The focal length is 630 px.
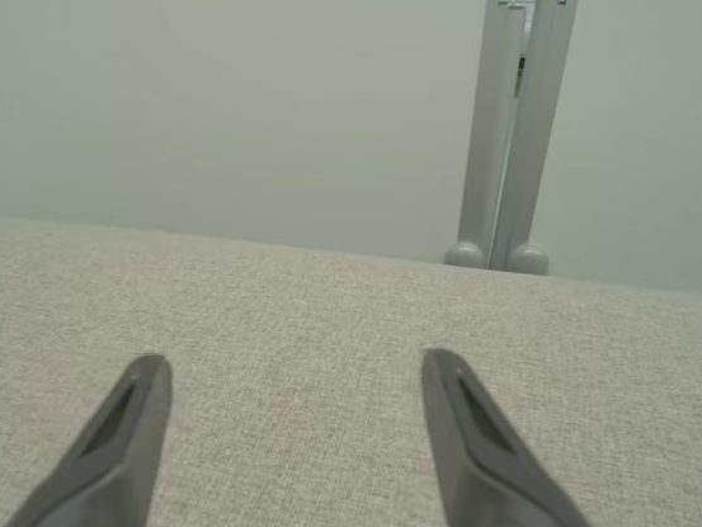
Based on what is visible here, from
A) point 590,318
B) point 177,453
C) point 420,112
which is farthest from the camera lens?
point 420,112

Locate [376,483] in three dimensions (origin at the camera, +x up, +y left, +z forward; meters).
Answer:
(-0.073, -0.009, 0.204)

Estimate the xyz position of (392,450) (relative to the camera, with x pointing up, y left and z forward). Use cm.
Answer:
(-6.6, -1.5, 21.9)

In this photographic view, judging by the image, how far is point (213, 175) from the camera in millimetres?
712

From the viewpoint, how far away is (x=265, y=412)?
0.763ft

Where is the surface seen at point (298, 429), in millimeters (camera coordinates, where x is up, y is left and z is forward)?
(-61, 19, 224)

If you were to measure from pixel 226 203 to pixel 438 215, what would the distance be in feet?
0.789

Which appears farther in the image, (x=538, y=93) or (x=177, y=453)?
(x=538, y=93)

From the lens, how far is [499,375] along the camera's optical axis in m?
0.265

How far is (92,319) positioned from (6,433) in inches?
3.24

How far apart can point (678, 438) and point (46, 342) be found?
26.1 cm

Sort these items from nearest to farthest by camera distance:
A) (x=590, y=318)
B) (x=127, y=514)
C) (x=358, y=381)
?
1. (x=127, y=514)
2. (x=358, y=381)
3. (x=590, y=318)

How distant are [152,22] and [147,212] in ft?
0.718

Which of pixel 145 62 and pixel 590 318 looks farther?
pixel 145 62

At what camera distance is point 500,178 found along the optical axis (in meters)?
0.664

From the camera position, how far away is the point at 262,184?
2.317ft

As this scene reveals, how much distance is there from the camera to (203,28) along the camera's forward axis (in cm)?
64.2

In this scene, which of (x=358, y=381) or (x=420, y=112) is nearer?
(x=358, y=381)

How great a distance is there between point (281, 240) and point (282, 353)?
0.471m

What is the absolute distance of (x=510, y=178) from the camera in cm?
66.2

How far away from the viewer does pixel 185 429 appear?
0.724 ft

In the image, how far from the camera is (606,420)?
0.241 m

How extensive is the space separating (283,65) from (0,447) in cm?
51.5
